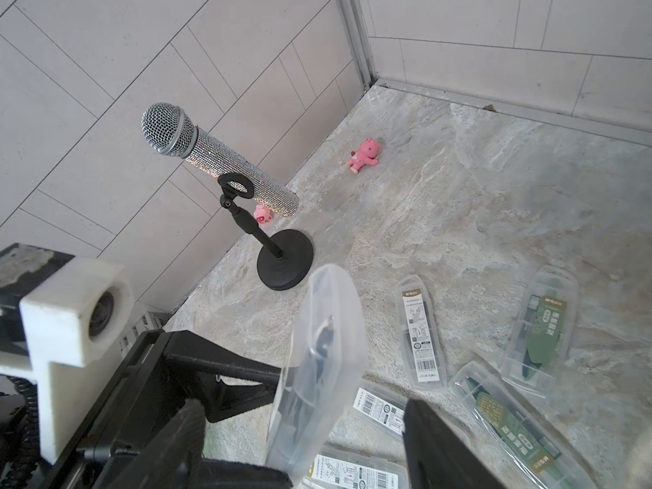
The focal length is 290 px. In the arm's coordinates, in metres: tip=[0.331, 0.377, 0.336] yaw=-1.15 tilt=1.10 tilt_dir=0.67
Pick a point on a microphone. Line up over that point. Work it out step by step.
Microphone: pixel (173, 136)
Going straight down, the gripper lands at: (425, 442)
Offset right in the image ≈ -0.166 m
Offset up in the image ≈ 0.250 m
Image right, in the arm's axes = (cos(yaw), sin(yaw)) = (cos(-1.15), sin(-1.15)) = (0.408, -0.913)
Image up, in the arm's axes = (-sin(yaw), cos(yaw)) = (0.913, 0.408)
Move = offset right × image right + offset up × image up = -0.166 × (0.408, -0.913) + 0.250 × (0.913, 0.408) = (0.161, 0.254) m
Goal = tip + move = (0.331, 0.377) + (0.161, 0.254) = (0.492, 0.631) m
Distance to move = √(0.161² + 0.254²) = 0.301 m
Already lined up (within 0.02 m)? 0.301 ≥ 0.02, so no
